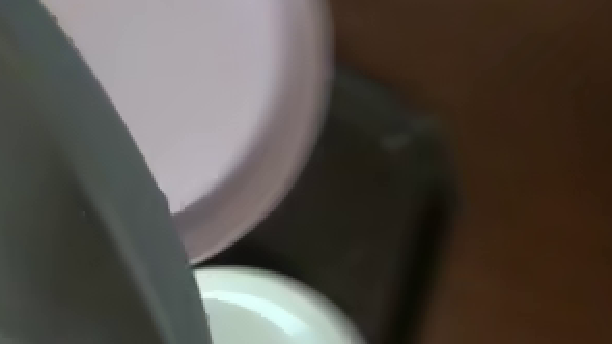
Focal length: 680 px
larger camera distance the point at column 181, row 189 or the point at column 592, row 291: The point at column 592, row 291.
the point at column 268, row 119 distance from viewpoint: 12.4 in.
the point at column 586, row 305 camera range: 18.5 in.
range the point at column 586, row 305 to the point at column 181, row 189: 11.9 in.
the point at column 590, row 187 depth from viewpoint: 18.9 in.
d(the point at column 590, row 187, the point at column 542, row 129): 2.4 in.
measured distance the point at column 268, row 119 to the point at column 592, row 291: 11.0 in.
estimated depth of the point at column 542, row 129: 17.9 in.
